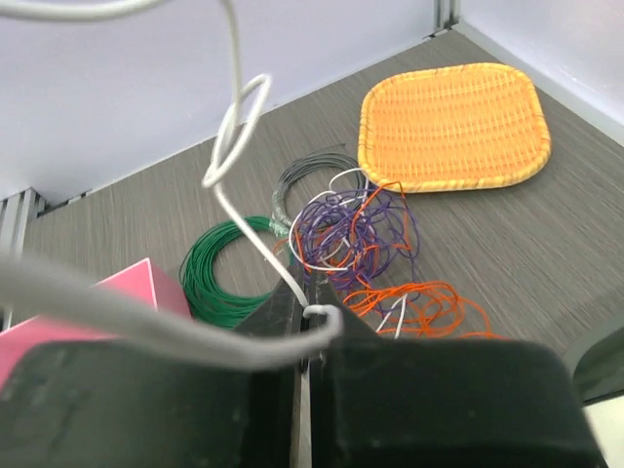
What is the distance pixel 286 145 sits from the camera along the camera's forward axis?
51.2cm

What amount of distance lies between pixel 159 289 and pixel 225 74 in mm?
364

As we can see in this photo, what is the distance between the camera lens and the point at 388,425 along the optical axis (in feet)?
0.097

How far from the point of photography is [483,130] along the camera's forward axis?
43.2cm

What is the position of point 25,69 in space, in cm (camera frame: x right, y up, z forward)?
(-36.5, 20.8, 48.0)

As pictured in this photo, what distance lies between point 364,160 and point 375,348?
1.336 feet

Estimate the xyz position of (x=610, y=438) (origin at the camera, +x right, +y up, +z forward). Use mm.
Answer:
(182, -125, 232)

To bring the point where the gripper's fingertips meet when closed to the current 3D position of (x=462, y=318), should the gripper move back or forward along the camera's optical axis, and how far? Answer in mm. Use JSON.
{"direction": "forward", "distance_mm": 181}

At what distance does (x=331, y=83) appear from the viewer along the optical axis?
570 mm

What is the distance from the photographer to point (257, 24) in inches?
21.07

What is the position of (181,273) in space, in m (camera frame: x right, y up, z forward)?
(-0.149, -0.045, 0.432)

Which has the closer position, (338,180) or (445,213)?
(445,213)

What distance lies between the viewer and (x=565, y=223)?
1.164 ft

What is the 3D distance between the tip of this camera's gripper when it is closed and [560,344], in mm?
259

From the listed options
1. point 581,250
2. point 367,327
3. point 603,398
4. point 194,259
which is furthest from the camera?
point 194,259

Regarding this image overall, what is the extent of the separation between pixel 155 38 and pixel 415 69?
14.07 inches

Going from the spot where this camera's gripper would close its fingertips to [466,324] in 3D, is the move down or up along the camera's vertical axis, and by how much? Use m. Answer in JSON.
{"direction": "down", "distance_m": 0.060}

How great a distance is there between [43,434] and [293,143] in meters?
0.500

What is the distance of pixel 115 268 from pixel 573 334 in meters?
0.478

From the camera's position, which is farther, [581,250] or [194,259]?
[194,259]

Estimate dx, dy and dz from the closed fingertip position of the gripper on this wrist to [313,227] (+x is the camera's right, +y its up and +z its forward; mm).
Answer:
(3, 24, 227)

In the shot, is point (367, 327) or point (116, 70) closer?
point (367, 327)

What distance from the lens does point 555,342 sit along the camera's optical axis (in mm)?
302

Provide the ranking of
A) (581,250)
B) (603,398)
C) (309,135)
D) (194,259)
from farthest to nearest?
(309,135) → (194,259) → (581,250) → (603,398)

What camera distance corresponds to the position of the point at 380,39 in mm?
613

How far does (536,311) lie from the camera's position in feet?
1.045

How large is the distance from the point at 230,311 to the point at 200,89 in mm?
364
